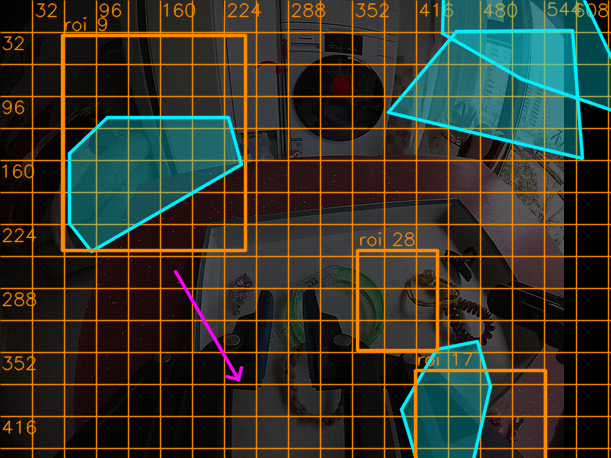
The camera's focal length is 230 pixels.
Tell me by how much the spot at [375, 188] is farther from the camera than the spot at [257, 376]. 225mm
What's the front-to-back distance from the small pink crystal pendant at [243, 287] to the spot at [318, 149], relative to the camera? 1024mm
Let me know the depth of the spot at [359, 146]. 1197mm
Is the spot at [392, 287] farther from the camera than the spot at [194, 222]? No
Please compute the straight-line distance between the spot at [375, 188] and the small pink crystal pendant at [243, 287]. 219mm
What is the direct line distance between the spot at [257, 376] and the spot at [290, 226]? 159mm
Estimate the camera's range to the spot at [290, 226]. 213mm
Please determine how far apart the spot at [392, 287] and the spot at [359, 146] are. 1201mm
